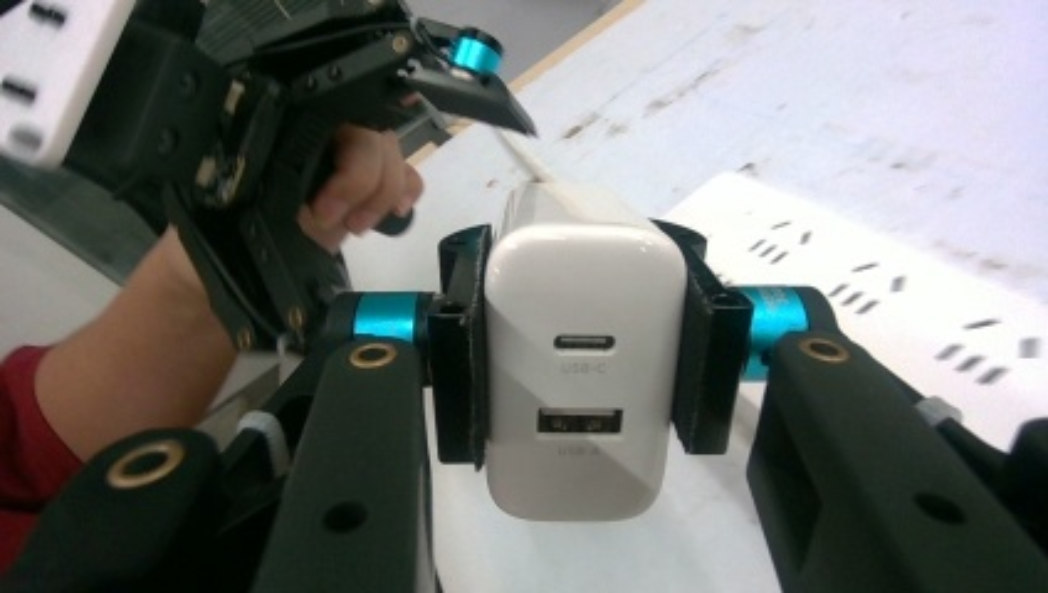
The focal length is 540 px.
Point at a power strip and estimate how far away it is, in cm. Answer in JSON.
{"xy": [950, 329], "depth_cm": 17.1}
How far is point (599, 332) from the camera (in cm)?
9.2
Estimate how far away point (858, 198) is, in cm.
26.1
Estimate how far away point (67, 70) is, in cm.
15.3
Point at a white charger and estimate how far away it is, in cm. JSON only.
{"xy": [587, 273], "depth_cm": 8.9}
